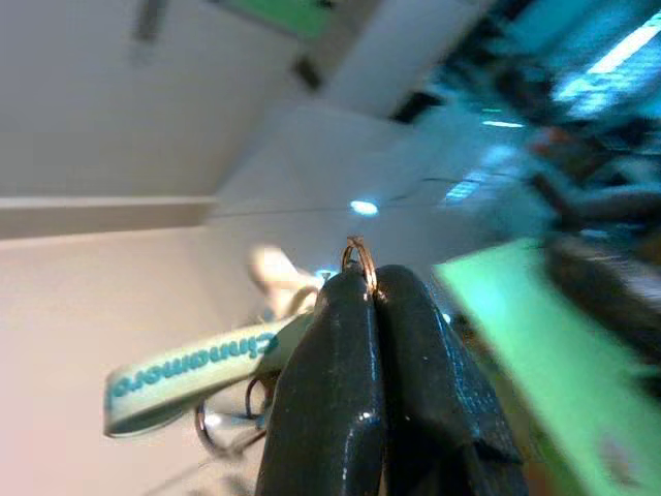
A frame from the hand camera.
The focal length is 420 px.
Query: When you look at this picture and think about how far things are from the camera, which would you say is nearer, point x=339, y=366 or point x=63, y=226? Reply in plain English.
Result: Point x=339, y=366, I think.
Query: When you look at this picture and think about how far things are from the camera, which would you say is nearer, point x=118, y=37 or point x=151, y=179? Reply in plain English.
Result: Point x=118, y=37, I think.
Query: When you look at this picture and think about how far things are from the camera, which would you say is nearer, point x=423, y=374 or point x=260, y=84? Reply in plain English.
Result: Point x=423, y=374, I think.
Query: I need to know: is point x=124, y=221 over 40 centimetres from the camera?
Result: yes
